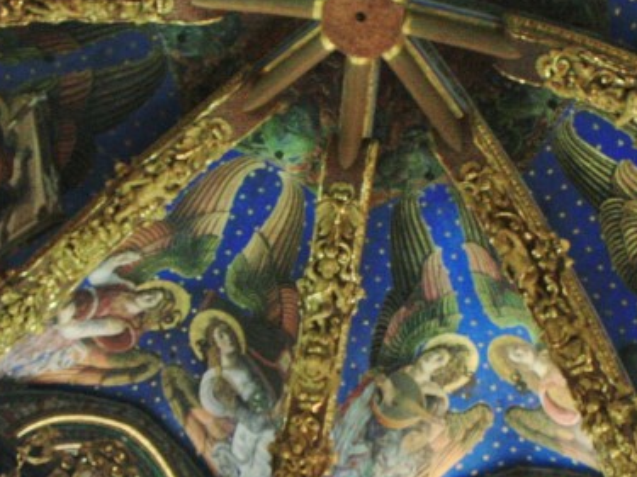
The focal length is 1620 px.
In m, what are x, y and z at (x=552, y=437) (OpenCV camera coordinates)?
(2.04, 1.73, 14.00)

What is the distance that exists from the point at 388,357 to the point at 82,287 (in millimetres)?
2738

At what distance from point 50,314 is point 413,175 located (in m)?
3.25

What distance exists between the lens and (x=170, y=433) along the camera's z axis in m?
14.6

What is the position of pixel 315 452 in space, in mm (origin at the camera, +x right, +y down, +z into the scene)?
(-27, 1678, 12619)

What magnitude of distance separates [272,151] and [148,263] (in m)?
1.50

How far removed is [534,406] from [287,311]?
2329 millimetres

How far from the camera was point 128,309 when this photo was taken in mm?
14217

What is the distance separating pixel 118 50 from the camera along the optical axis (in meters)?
13.2

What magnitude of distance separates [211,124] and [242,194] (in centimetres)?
125

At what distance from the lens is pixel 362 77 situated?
13000 mm

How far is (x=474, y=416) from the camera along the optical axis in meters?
14.2

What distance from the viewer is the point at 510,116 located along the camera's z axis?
43.5 feet

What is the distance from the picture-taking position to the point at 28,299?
12.7 m

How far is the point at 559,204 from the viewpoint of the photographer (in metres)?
13.4

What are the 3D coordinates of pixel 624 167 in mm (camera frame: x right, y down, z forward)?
(2461, -572, 13021)

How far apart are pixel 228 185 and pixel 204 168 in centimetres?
71

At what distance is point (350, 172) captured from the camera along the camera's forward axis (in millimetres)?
13254
